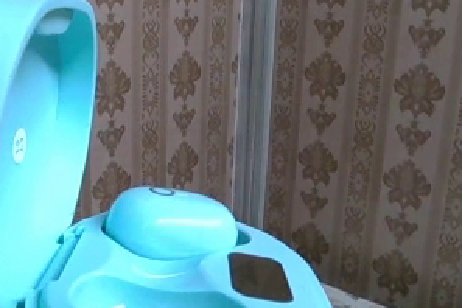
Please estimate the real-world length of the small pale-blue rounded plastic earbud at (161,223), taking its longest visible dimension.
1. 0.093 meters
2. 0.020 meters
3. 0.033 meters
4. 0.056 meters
2.
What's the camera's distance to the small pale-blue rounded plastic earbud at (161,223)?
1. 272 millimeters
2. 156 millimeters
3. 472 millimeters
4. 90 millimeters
4.
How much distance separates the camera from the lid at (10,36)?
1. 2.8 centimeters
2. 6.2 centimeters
2.
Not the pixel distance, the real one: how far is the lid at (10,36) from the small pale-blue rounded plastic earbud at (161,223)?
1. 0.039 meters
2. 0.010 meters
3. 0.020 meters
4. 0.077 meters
1.
